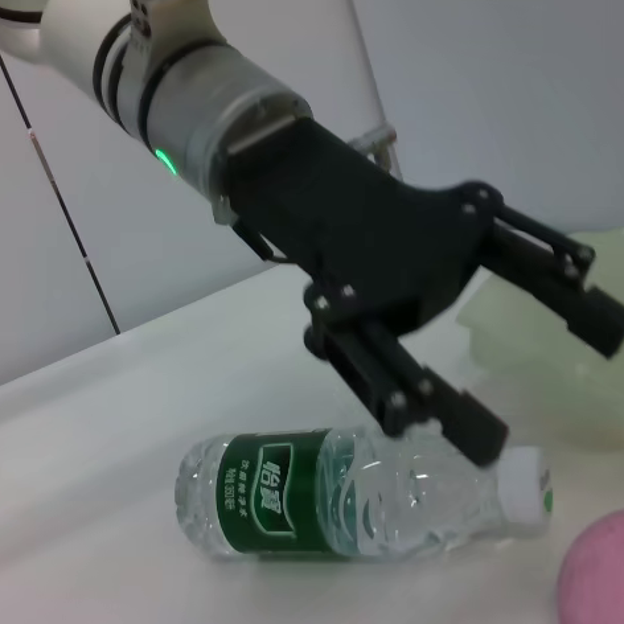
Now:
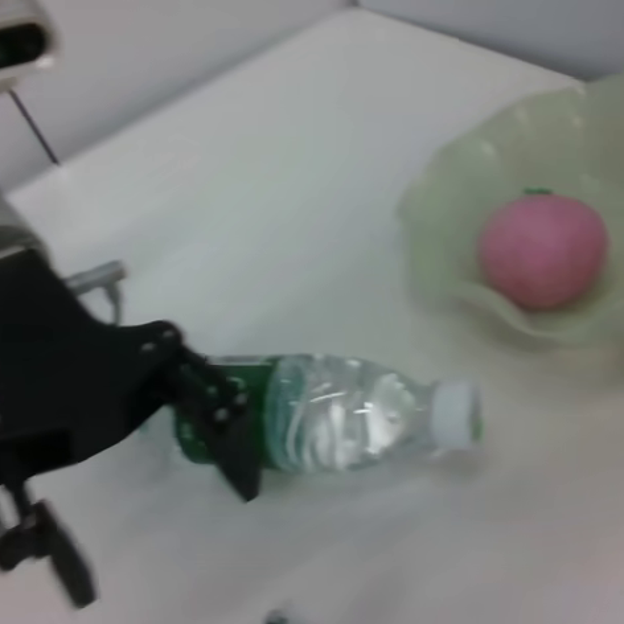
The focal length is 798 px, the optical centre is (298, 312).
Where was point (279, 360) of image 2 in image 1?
[329, 430]
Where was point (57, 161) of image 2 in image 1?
[118, 332]
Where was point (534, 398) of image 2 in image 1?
[610, 491]
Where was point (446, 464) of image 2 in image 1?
[513, 554]
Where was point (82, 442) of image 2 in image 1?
moved
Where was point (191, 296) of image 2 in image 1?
[237, 424]
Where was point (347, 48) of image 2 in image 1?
hidden
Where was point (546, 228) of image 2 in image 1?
hidden
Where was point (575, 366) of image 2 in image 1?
out of view
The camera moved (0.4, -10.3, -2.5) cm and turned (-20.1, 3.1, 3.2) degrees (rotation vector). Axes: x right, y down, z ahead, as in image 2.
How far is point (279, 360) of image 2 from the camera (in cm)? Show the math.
In image 1: (329, 430)
Lens distortion: small
With the camera's turn undone = (329, 430) rotated by (20.1, -3.1, -3.2) degrees = (284, 146)
Disparity in y = 146 − 360 = -214 px
Pixels from centre = 146 − 312 = -166 px
Depth = (focal length × move down − pixels from centre × move ahead) ÷ disparity = (798 × (-10.3) − (-166) × (-2.5)) ÷ (-214) = (-8219.4 − 415) ÷ (-214) = -8634.4 ÷ (-214) = 40.3 cm
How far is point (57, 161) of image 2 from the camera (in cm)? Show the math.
In image 1: (118, 332)
Lens distortion: small
With the camera's turn undone = (118, 332) rotated by (20.1, -3.1, -3.2) degrees = (54, 53)
Disparity in y = 53 − 161 = -108 px
Pixels from centre = 53 − 312 = -259 px
Depth = (focal length × move down − pixels from centre × move ahead) ÷ disparity = (798 × (-10.3) − (-259) × (-2.5)) ÷ (-108) = (-8219.4 − 647.5) ÷ (-108) = -8866.9 ÷ (-108) = 82.1 cm
